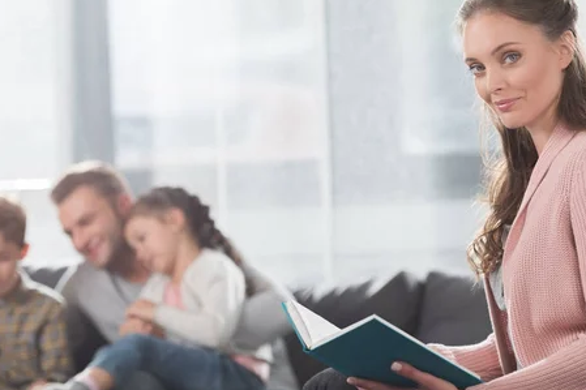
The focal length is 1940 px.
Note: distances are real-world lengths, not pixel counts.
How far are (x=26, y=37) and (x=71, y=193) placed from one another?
92 cm

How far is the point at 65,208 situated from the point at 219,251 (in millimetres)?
489

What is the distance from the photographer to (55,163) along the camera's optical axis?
19.5 feet

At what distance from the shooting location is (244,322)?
191 inches

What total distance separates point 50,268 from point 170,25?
89cm

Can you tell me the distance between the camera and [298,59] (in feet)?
19.1

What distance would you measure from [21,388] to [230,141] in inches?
47.7

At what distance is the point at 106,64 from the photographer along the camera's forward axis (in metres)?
5.90

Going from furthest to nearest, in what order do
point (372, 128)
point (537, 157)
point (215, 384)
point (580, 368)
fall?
point (372, 128)
point (215, 384)
point (537, 157)
point (580, 368)

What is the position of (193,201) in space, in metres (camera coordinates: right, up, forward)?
(-0.26, -0.02, 5.04)

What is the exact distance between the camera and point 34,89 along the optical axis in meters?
5.95

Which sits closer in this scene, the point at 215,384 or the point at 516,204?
the point at 516,204

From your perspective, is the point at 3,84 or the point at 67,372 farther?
the point at 3,84

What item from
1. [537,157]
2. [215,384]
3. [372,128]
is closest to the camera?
[537,157]

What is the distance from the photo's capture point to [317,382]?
3319mm

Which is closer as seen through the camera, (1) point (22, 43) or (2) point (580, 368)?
(2) point (580, 368)

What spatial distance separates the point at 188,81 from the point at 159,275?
38.9 inches

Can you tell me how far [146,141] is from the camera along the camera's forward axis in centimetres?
585

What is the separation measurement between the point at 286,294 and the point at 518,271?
6.95ft

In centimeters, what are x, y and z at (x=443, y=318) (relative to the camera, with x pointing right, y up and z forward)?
(37, -30, 475)

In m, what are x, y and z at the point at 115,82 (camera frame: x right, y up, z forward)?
(-0.54, 0.34, 5.89)

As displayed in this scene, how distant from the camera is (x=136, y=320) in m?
4.90

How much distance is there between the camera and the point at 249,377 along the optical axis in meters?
4.76
